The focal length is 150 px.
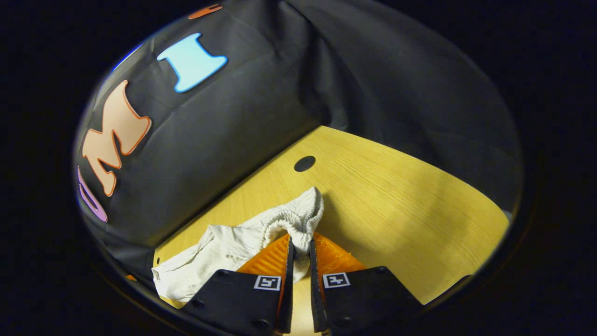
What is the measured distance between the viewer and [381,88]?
13.55 inches

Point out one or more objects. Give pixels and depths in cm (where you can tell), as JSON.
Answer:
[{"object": "table", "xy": [401, 210], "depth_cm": 16.2}, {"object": "elastic waistband", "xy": [292, 222]}, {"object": "trousers", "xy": [205, 256]}]

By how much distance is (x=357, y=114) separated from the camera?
0.486m

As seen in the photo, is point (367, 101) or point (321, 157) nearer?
point (321, 157)

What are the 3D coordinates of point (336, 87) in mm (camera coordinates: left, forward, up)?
(-129, 419, 321)

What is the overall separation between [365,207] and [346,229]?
4.6 cm

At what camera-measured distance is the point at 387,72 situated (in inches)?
10.86

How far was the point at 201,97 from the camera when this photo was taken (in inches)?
10.92

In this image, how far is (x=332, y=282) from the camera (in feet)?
0.183

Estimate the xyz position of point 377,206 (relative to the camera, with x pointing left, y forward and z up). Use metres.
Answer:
(-0.111, 0.187, -0.056)

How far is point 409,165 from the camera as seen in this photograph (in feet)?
0.672

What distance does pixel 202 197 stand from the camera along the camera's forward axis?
393mm

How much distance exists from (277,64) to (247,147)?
11.40 inches

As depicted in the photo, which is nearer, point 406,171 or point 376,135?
point 406,171

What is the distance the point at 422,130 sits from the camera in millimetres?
317

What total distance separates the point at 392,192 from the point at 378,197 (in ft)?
0.076

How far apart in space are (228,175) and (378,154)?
39.0 centimetres

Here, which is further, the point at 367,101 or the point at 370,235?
the point at 367,101
